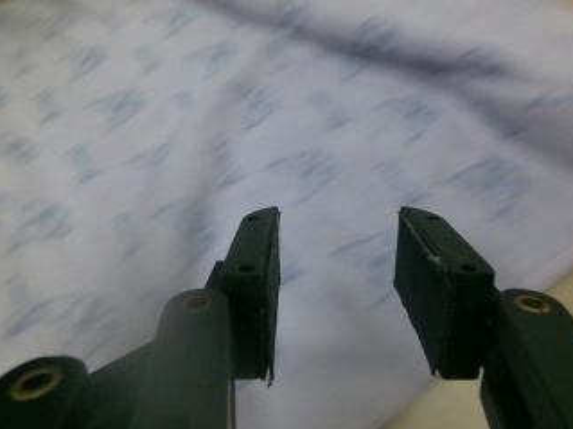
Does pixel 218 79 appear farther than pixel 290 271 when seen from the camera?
Yes

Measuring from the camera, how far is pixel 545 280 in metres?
0.141

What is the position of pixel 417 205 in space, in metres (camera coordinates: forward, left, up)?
(0.164, -0.056, 0.004)

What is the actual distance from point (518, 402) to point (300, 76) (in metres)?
0.190

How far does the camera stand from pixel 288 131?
7.66 inches

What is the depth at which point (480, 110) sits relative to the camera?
0.618 ft

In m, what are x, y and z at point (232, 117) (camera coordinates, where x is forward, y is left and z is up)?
(0.204, 0.028, 0.050)

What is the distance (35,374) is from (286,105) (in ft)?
0.559

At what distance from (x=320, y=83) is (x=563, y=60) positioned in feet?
0.428

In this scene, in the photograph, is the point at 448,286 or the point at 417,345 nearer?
the point at 448,286

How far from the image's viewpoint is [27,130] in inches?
8.49

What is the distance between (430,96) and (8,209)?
8.38 inches

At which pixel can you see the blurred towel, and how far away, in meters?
[196, 117], 0.207 meters

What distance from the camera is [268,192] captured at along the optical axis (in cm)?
17.7

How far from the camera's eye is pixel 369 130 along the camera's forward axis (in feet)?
0.622

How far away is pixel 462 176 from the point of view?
16.9 cm

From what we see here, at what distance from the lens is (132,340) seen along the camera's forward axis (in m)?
0.148

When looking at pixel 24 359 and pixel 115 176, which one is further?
pixel 115 176
